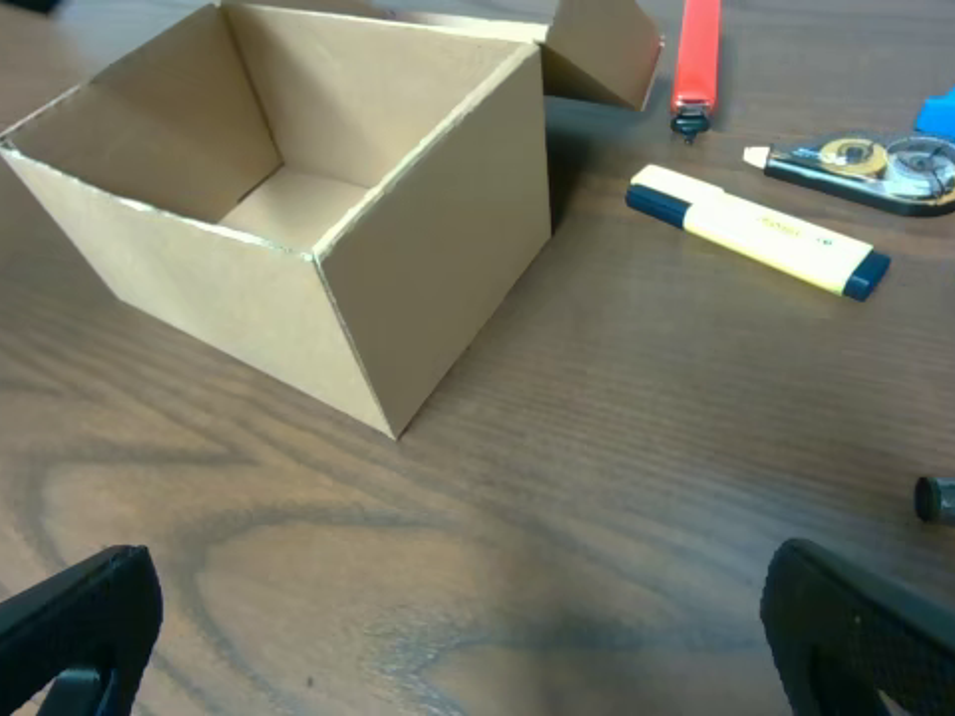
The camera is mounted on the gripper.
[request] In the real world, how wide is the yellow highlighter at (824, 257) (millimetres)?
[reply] roughly 22 millimetres
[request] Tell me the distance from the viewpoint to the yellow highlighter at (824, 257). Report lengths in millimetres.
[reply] roughly 266 millimetres
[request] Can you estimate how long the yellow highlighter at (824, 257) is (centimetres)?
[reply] roughly 11.5 centimetres
